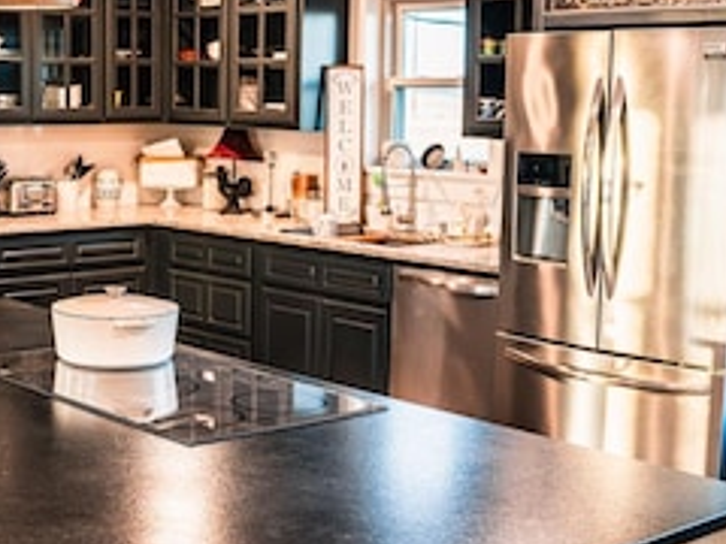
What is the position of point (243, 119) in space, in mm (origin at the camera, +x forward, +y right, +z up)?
(6670, -606, 768)

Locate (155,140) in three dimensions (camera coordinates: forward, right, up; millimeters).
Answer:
(7508, -1185, 752)

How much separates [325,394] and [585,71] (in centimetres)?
221

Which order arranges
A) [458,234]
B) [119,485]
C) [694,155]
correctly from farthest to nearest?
[458,234], [694,155], [119,485]

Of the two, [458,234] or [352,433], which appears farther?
[458,234]

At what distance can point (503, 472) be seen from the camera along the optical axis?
2.35 meters

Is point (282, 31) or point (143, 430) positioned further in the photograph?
point (282, 31)

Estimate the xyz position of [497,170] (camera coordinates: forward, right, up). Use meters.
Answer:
(6.01, 0.58, 0.45)

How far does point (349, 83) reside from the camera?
639cm

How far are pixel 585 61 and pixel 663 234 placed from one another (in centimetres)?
65

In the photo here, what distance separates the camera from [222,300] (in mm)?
6380

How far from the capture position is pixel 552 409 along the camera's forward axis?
16.0 feet

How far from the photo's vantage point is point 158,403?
2.69m

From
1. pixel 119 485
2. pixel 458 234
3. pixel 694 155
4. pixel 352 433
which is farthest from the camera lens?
pixel 458 234

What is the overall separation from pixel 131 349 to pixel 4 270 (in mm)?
3357

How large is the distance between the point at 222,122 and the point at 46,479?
4.76m

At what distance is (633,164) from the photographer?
457 centimetres

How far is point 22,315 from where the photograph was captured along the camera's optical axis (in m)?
3.74

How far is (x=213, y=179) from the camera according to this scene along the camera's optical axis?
7.24 m

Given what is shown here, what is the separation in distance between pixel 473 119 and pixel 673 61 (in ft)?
4.22

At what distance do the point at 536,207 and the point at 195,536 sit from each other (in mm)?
3170

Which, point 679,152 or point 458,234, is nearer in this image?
point 679,152

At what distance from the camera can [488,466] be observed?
2.38 metres
